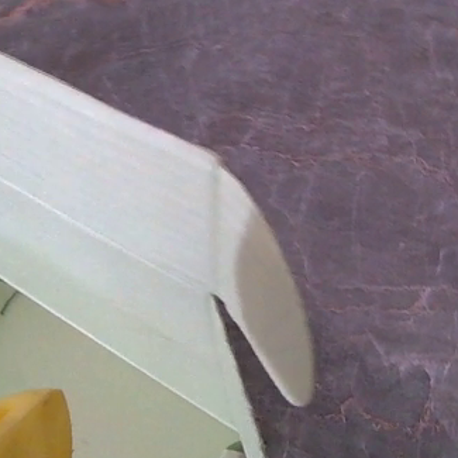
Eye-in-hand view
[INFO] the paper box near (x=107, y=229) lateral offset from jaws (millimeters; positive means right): -41
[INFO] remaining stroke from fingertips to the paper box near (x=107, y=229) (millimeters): 45
